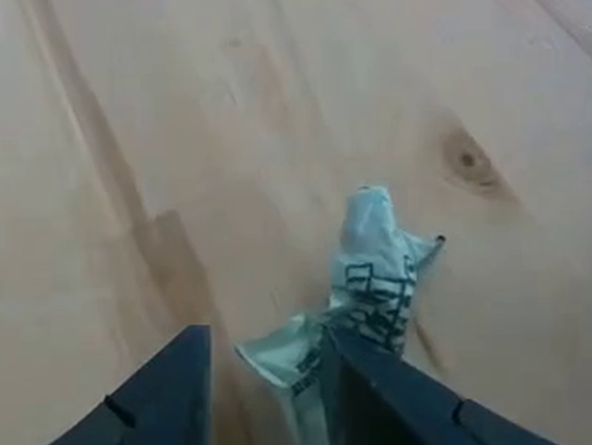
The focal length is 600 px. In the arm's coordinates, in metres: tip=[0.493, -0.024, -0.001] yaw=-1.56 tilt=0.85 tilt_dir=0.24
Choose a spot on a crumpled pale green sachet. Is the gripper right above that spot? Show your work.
Crumpled pale green sachet: at (375, 287)
Spot straight below the gripper: (277, 356)
Gap right in the image ≈ 0.019 m
Gap up in the image ≈ 0.009 m
Image right, in the arm's axes = (cos(yaw), sin(yaw)) = (cos(-1.56), sin(-1.56)) = (0.011, -1.000)
Image up, in the arm's axes = (-sin(yaw), cos(yaw)) = (1.000, 0.011)
Move = gap right × image right + gap up × image up = 0.019 × (0.011, -1.000) + 0.009 × (1.000, 0.011) = (0.009, -0.019) m
Target = tip + move = (0.493, -0.024) + (0.009, -0.019) = (0.502, -0.043) m
Length of the move = √(0.009² + (-0.019)²) = 0.021 m
Lined up (within 0.02 m)? 0.021 ≥ 0.02, so no
